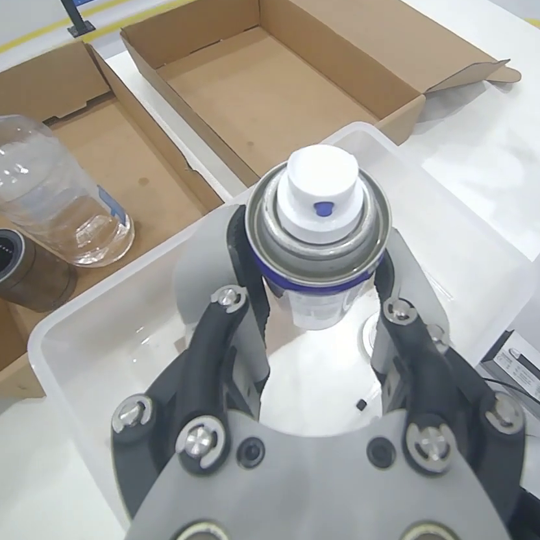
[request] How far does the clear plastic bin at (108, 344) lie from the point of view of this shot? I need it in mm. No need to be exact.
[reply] Around 244 millimetres.
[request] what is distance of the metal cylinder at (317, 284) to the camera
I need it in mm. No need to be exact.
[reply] Around 97 millimetres.
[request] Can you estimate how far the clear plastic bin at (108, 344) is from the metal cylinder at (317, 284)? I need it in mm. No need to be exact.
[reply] Around 236 millimetres.
